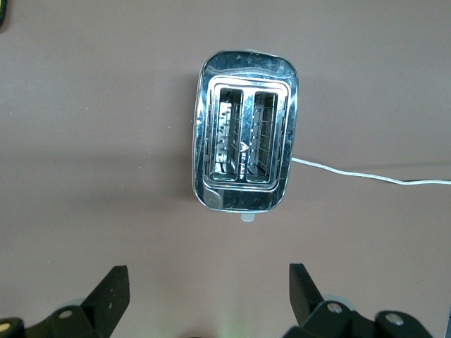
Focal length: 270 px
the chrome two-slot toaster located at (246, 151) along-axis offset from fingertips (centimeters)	26.5
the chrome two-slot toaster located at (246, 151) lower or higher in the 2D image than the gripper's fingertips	higher
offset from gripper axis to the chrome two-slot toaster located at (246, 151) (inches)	right 1.7; up 2.3
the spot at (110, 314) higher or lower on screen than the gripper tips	lower
